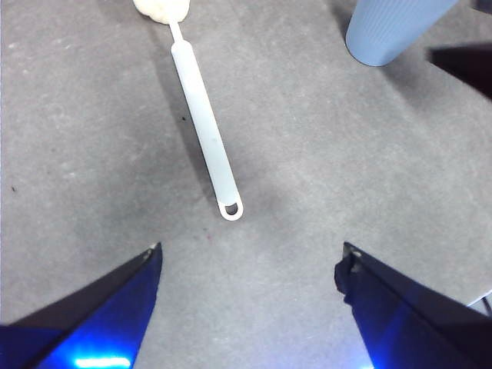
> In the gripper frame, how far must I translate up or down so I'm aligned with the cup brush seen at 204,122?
1.7 centimetres up
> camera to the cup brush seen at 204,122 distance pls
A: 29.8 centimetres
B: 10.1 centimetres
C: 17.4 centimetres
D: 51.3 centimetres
A
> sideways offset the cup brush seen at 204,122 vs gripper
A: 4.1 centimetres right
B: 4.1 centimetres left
B
